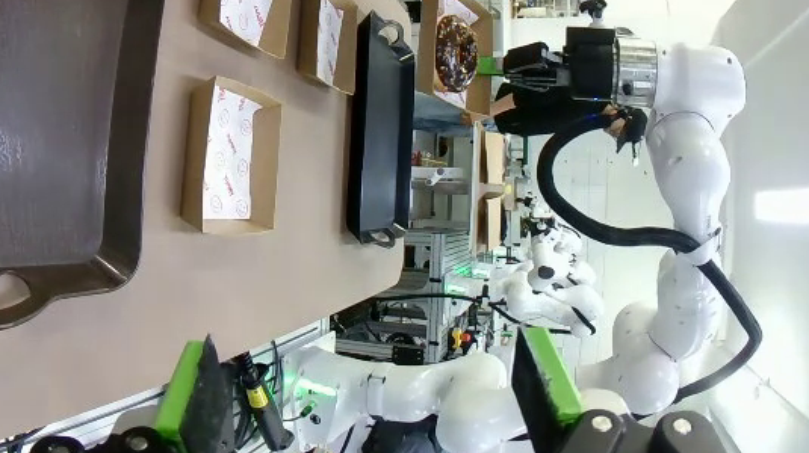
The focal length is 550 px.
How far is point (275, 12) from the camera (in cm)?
60.8
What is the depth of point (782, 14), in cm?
235.0
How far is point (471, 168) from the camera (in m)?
2.548
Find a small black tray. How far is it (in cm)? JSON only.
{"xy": [381, 197], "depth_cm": 101.0}
